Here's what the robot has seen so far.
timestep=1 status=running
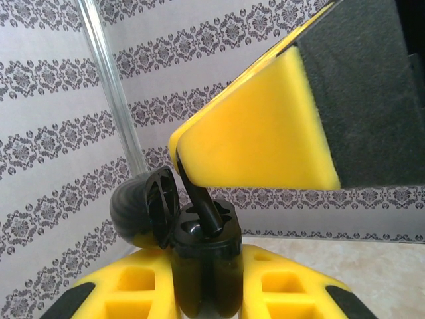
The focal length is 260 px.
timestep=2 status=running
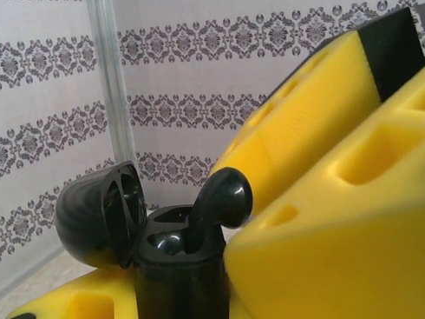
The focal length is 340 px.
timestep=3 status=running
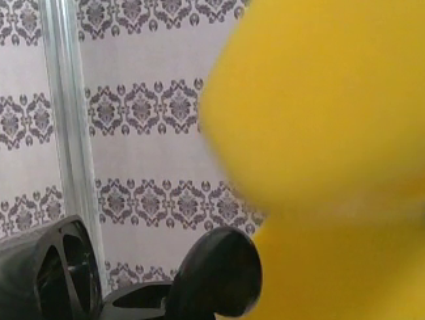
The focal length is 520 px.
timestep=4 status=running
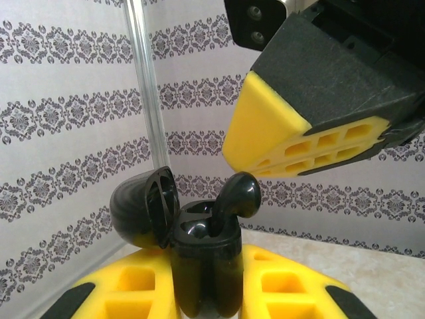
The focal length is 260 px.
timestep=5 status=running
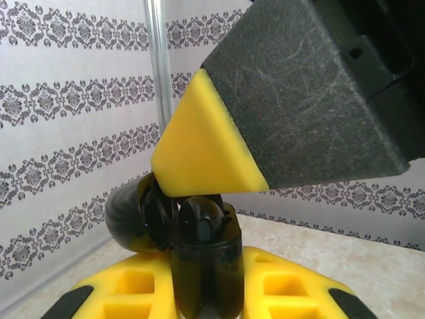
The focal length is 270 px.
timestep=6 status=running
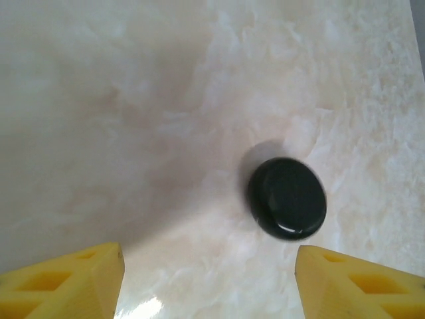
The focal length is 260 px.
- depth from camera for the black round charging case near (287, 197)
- around 0.14 m
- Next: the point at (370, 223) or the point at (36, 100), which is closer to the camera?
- the point at (36, 100)
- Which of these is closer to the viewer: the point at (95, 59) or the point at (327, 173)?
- the point at (95, 59)
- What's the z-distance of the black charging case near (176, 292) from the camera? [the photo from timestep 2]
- around 0.06 m
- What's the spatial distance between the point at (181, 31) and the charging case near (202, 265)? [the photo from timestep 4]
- around 0.68 m
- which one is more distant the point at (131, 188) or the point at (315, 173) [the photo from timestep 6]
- the point at (315, 173)
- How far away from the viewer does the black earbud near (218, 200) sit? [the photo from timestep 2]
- around 0.08 m
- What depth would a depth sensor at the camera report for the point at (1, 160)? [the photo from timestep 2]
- around 0.52 m
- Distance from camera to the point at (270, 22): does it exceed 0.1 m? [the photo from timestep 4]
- yep
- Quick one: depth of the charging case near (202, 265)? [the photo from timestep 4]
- around 0.06 m
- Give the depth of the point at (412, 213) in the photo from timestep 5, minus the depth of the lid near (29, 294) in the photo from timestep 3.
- 0.52 m
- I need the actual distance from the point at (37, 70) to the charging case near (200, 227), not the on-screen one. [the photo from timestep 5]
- around 0.57 m
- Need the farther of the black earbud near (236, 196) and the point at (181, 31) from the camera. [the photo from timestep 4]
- the point at (181, 31)
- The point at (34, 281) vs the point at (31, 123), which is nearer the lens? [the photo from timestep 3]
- the point at (34, 281)
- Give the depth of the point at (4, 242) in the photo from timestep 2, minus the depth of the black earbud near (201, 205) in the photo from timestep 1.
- 0.47 m
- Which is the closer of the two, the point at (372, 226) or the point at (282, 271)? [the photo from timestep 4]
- the point at (282, 271)
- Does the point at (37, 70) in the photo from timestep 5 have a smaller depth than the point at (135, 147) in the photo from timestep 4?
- yep
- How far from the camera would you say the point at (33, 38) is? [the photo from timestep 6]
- around 0.10 m
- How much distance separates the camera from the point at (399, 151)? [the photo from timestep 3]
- around 0.04 m
